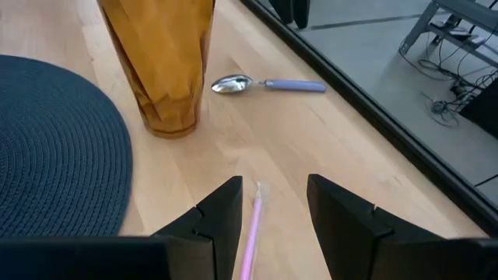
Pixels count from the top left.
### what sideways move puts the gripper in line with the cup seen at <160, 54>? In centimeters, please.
7.8 centimeters to the left

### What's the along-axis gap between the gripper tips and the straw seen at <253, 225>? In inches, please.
3.4 inches

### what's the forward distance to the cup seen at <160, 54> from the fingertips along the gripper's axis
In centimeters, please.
10.3 centimeters

